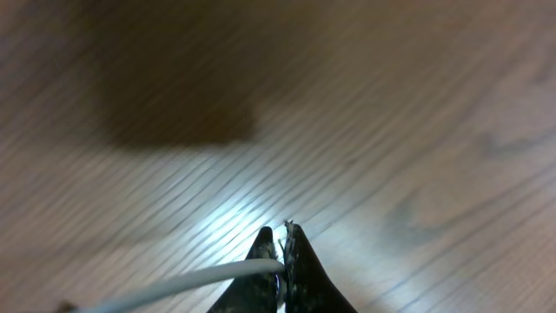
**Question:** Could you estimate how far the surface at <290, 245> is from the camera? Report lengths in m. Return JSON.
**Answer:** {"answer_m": 0.081}

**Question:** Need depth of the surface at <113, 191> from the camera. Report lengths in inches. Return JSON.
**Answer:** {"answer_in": 5.2}

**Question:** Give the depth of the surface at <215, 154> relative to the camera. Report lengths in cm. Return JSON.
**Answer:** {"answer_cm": 13.9}

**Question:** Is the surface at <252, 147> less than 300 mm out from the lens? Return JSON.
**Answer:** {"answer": true}

